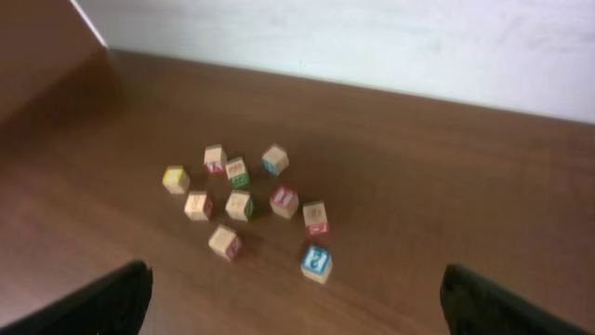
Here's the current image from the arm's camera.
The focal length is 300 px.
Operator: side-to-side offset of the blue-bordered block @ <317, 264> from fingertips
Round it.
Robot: 3 cm right
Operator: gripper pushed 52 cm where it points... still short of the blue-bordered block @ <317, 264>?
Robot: No
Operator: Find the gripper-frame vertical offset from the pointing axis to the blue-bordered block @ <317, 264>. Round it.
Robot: 19 cm down
